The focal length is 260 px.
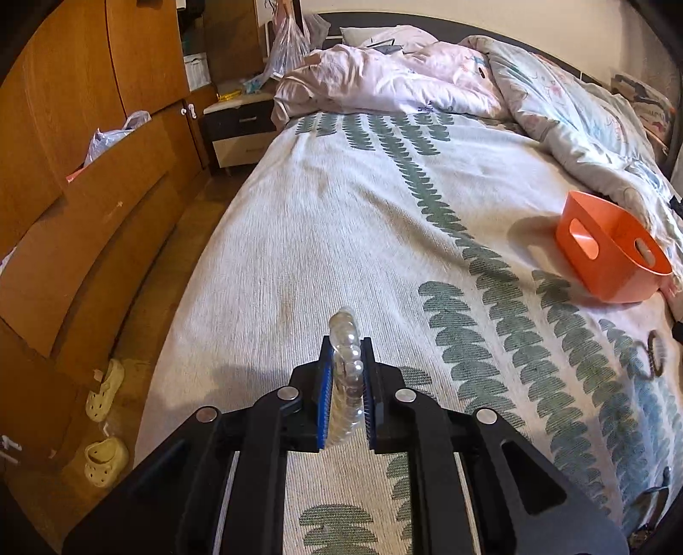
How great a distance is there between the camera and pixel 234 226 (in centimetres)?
31.4

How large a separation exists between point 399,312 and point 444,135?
0.468 m

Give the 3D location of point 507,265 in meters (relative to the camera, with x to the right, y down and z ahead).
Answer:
(0.164, -0.013, 0.226)

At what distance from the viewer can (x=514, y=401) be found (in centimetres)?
15.5

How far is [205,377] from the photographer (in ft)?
0.597

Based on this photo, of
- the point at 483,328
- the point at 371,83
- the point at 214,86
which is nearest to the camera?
the point at 483,328

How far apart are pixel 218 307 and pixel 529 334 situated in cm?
29.1

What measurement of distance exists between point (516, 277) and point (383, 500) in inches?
8.77

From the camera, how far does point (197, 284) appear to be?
10.48 inches

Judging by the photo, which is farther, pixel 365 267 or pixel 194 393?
pixel 365 267

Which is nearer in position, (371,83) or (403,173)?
(403,173)

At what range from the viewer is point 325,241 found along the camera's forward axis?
0.266m

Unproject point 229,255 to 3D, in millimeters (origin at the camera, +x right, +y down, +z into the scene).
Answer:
(-128, -26, 279)

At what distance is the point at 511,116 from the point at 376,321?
0.829 m

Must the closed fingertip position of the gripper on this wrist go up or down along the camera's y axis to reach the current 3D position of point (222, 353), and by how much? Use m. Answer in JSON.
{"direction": "down", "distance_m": 0.027}

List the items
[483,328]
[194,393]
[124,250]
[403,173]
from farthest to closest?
1. [124,250]
2. [403,173]
3. [483,328]
4. [194,393]

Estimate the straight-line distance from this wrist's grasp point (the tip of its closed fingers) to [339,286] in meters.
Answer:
0.102

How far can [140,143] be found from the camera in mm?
561

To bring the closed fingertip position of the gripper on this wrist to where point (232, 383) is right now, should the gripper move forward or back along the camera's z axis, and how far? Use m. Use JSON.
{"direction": "forward", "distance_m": 0.045}

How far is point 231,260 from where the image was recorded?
272 millimetres

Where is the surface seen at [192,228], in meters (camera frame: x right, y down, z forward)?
(-0.671, -0.223, 1.025)

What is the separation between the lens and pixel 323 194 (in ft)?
1.072

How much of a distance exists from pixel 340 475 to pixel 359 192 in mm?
303

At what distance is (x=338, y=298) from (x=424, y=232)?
121mm

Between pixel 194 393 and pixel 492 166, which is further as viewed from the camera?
pixel 492 166

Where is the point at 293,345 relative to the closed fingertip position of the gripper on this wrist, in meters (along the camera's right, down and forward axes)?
(-0.038, 0.016, 0.063)

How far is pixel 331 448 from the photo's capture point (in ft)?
0.475
